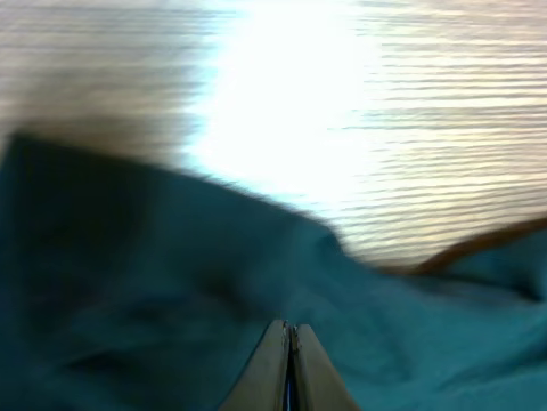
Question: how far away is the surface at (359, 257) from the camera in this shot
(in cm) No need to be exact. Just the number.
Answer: 20

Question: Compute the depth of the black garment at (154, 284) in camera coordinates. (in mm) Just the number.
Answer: 175

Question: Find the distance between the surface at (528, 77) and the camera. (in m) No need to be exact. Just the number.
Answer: 0.20

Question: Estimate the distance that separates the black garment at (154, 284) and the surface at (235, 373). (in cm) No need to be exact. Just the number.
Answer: 6

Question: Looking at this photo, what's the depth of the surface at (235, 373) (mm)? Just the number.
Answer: 190

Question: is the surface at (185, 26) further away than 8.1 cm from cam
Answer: yes

